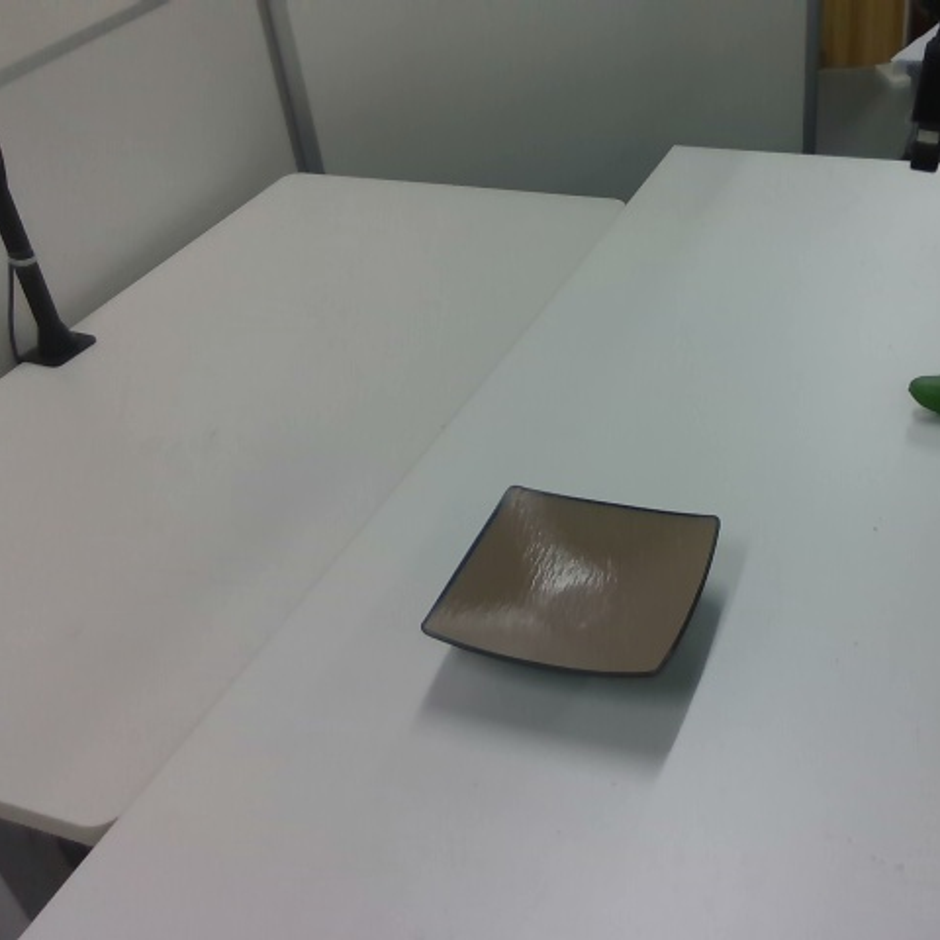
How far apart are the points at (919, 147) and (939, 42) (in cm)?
8.0
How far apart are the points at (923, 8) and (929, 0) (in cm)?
0.8
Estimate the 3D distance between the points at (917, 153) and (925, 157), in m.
0.007
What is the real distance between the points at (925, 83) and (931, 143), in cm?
5.4
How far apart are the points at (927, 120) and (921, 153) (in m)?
0.037
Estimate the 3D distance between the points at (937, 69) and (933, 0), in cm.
5.6
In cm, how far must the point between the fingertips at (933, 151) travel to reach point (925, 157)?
5.9
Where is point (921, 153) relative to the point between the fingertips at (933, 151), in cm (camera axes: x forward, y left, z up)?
-5.2, 2.4, -1.6
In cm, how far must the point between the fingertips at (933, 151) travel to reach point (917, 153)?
6.0
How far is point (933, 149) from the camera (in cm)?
94.7
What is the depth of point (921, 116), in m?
0.921
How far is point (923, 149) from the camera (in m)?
0.950
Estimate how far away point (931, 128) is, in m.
0.923
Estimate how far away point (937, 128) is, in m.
0.919
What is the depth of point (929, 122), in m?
0.919
